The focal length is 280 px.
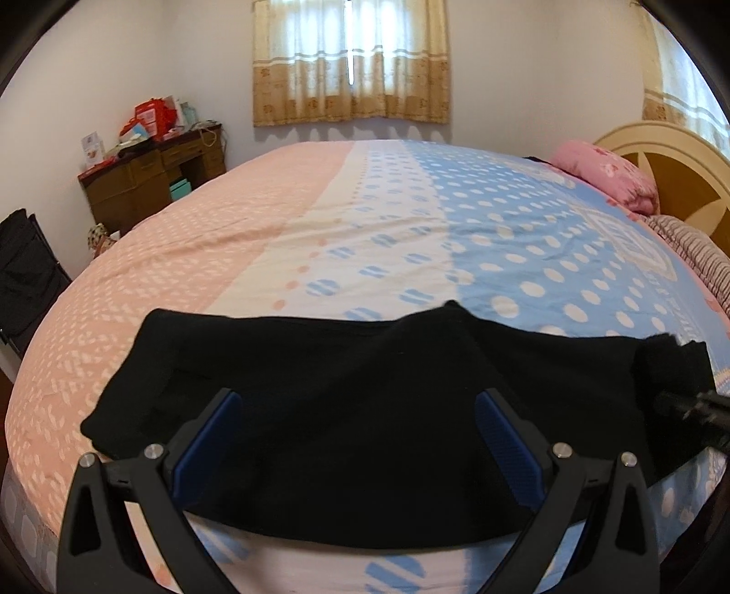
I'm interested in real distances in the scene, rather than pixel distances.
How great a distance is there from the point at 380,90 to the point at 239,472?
2.251m

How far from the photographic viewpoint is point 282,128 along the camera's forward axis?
186.5 cm

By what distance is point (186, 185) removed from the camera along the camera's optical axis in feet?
5.377

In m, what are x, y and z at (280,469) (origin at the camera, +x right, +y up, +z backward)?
(-0.039, -0.082, -0.125)

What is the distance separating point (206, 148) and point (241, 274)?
7.098ft

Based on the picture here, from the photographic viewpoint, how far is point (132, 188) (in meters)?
1.104

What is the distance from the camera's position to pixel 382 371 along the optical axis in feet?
0.571

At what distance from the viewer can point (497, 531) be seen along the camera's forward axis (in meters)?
0.097

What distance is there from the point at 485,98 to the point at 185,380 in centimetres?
243.8

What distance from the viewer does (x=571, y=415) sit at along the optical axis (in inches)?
5.55

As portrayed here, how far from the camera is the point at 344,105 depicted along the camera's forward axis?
1688mm

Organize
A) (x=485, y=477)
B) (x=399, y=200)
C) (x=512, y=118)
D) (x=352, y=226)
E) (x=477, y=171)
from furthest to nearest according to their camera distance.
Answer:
(x=512, y=118), (x=477, y=171), (x=399, y=200), (x=352, y=226), (x=485, y=477)

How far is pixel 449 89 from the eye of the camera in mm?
1532

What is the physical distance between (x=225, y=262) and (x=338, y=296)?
148 millimetres

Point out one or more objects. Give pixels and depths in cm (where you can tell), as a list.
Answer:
- pink pillow (607, 178)
- wooden desk (151, 183): 122.9 cm
- black bag (23, 274)
- bed (411, 238): 34.1 cm

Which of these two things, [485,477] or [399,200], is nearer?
[485,477]

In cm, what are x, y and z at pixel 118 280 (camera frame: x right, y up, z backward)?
(-30.7, 4.0, -26.3)

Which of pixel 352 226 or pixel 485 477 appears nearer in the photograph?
pixel 485 477
